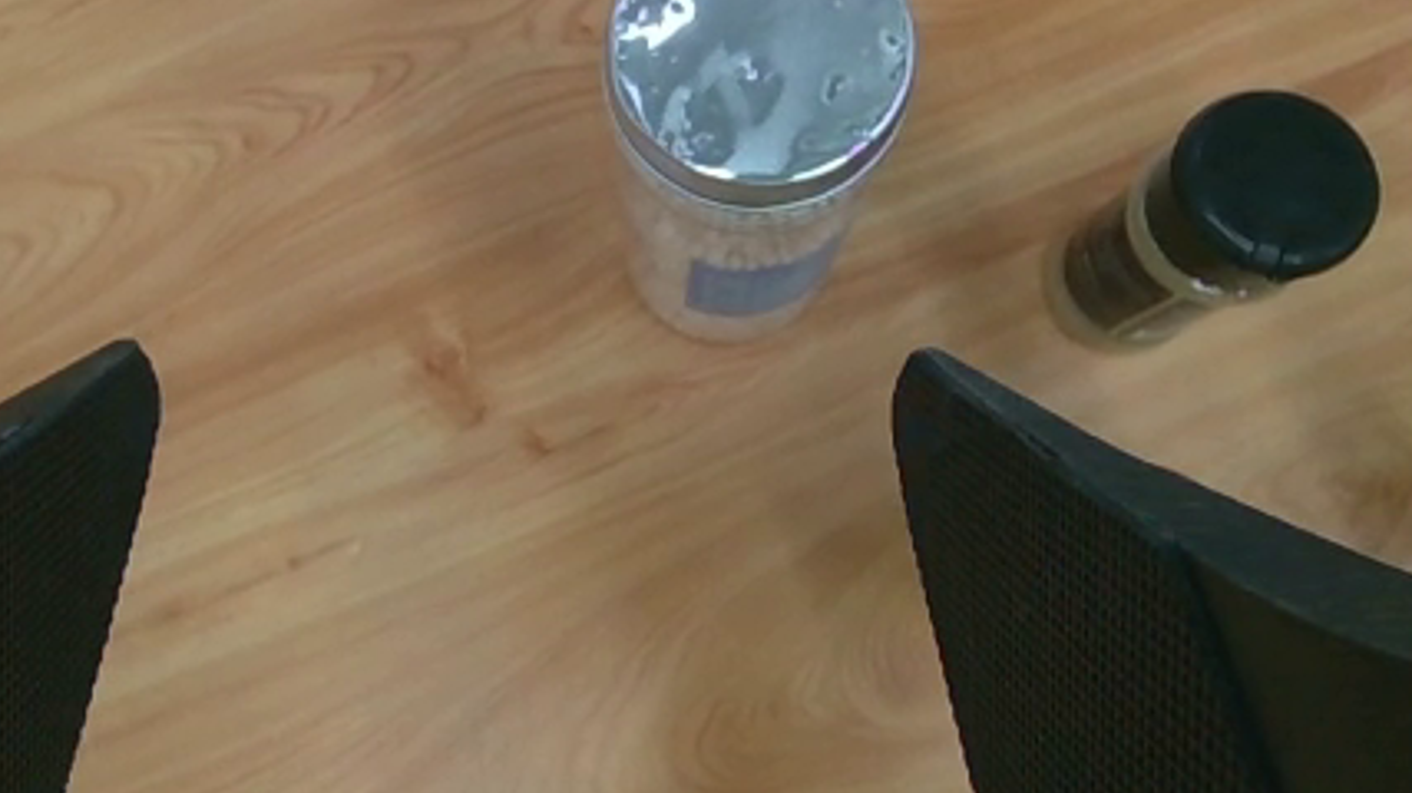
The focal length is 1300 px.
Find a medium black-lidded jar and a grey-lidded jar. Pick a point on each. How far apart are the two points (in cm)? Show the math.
Medium black-lidded jar: pixel (1261, 199), depth ≈ 26.3 cm
Grey-lidded jar: pixel (762, 24), depth ≈ 23.7 cm
Offset across the image ≈ 11.2 cm
Depth offset = 26.3 − 23.7 = 2.6 cm
Straight-line distance = √(offset across the image² + depth offset²) = √(11.2² + 2.6²) = 11.5 cm
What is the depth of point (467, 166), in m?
0.394
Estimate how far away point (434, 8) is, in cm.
40.9
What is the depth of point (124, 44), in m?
0.417
